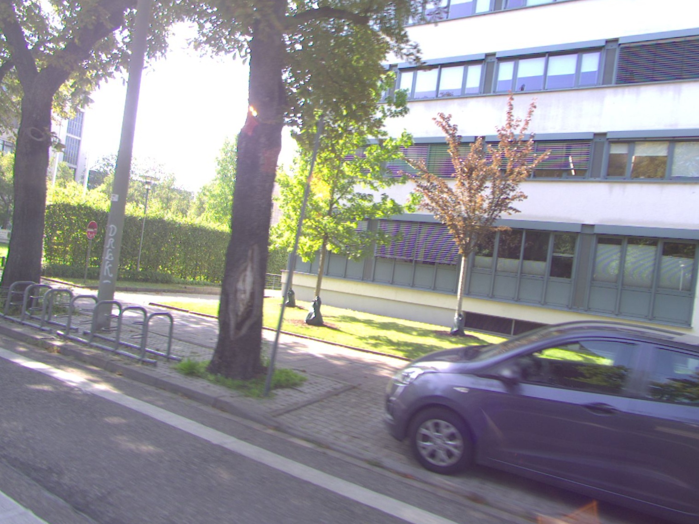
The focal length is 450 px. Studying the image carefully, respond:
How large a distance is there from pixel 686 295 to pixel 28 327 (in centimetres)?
1678

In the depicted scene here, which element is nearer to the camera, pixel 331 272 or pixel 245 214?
pixel 245 214

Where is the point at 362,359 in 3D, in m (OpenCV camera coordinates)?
(0.25, 1.83, 8.80)

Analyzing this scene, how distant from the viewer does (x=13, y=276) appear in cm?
905

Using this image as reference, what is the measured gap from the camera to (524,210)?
1606 centimetres

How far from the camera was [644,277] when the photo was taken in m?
14.2

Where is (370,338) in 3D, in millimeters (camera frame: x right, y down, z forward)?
(547, 1862, 11415)

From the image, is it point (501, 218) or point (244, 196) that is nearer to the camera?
point (244, 196)

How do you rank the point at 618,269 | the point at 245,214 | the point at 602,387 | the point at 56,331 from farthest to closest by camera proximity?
the point at 618,269
the point at 56,331
the point at 245,214
the point at 602,387

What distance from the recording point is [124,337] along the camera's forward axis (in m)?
8.08

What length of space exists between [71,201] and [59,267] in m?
2.66

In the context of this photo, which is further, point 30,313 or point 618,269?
point 618,269

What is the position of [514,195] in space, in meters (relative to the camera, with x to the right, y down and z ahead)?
(5.93, -2.31, 16.25)

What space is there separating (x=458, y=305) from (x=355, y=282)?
622cm

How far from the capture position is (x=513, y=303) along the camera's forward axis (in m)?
15.9

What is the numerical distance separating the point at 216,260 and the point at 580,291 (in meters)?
17.5

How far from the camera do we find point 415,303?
1781cm

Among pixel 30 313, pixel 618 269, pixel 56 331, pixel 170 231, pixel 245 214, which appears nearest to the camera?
pixel 245 214

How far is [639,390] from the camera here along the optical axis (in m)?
3.38

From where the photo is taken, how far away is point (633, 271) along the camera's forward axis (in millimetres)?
14401

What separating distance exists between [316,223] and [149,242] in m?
11.7

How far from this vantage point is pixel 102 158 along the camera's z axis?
194 feet

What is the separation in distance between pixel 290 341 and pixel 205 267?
50.8 ft
